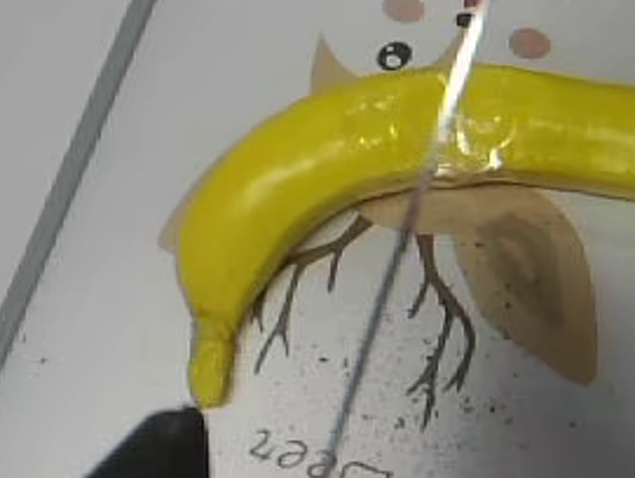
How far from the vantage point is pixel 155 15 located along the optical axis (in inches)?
15.20

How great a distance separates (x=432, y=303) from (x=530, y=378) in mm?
37

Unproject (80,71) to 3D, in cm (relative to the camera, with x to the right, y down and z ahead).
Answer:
(-7.8, -5.6, 38.8)

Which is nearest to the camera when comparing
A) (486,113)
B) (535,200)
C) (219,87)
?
(486,113)

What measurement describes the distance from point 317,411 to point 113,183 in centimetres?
9.9

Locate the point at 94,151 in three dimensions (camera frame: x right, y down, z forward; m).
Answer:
(-0.072, -0.029, 0.378)

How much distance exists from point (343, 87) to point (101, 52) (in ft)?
0.312

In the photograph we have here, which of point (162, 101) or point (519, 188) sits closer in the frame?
point (519, 188)

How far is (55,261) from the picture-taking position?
0.372 meters

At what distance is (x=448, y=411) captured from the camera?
344mm

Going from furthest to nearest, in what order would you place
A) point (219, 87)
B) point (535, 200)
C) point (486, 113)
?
point (219, 87) → point (535, 200) → point (486, 113)

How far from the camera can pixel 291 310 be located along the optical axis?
0.357m

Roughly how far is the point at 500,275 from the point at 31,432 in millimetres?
150

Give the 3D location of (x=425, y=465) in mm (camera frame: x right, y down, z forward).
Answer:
(32, 67, 342)

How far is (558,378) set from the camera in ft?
1.122

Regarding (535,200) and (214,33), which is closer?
(535,200)

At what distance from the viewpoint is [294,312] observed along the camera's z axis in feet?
1.170

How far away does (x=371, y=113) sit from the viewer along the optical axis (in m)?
0.333

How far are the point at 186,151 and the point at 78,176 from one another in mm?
35

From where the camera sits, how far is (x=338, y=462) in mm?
345

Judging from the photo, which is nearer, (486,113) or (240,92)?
(486,113)

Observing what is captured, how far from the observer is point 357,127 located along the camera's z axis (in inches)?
13.10

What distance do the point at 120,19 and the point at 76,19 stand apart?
0.016 meters
